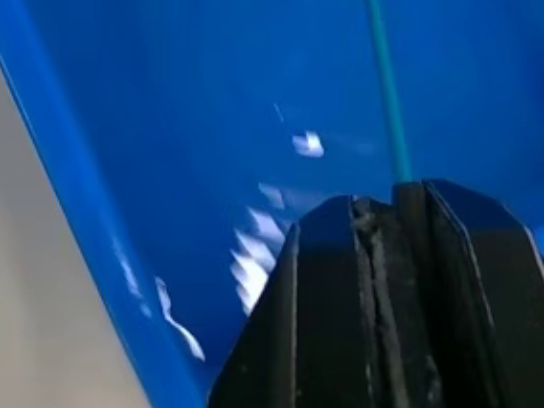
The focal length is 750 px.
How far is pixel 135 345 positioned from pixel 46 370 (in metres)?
0.05

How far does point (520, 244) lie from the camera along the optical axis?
70 millimetres

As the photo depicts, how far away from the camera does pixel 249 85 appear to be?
227mm

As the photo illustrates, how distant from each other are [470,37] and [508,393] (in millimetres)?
205

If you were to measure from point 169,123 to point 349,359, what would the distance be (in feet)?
0.55

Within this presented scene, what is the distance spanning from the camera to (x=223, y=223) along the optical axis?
0.22 metres

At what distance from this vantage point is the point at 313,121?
228mm

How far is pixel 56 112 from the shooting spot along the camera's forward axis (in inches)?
6.56

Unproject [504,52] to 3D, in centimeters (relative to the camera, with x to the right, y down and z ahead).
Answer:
(7.9, -5.1, 24.5)

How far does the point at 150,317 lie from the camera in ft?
0.53

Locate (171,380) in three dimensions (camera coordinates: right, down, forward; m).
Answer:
(-0.021, 0.037, 0.162)

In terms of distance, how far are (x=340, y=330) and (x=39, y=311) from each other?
0.15m

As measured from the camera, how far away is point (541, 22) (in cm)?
24.5

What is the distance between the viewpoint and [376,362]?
0.208 ft

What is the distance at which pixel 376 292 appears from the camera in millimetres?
71

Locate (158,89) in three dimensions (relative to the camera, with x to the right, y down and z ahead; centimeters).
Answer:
(-3.3, -3.4, 22.3)
